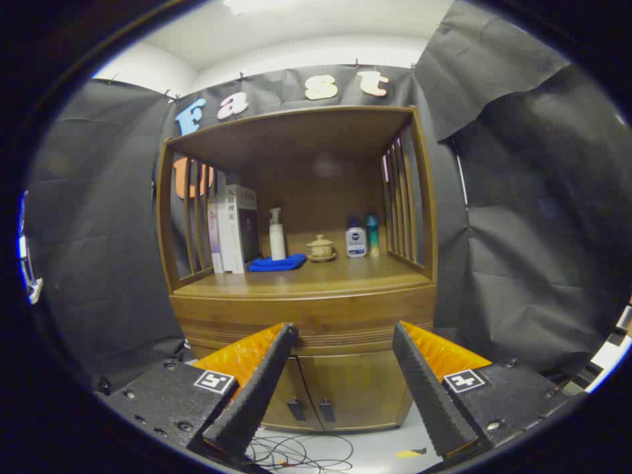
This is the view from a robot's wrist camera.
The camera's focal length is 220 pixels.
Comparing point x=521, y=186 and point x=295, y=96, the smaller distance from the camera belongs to point x=521, y=186.
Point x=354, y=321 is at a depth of 13.7 in.
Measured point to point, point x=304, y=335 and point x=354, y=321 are 3.7 in apart.
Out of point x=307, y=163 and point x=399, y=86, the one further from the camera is point x=399, y=86.
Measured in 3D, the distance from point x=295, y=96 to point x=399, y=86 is 24.1 in.
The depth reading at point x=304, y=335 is 14.1 in.
